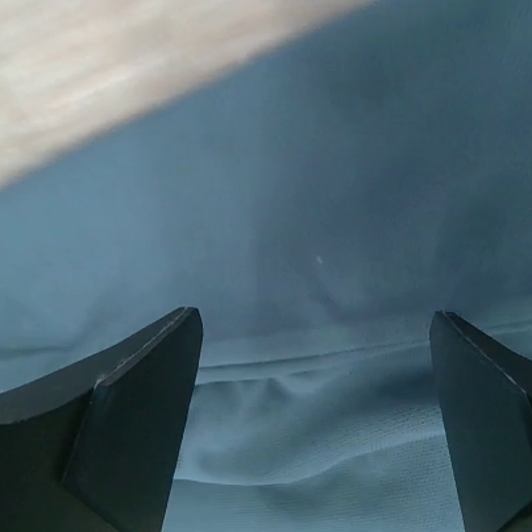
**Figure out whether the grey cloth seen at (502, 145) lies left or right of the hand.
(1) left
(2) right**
2

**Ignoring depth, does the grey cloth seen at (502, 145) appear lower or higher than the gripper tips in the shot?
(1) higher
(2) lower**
1

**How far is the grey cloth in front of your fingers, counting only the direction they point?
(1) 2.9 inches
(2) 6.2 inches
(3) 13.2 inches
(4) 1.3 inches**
4

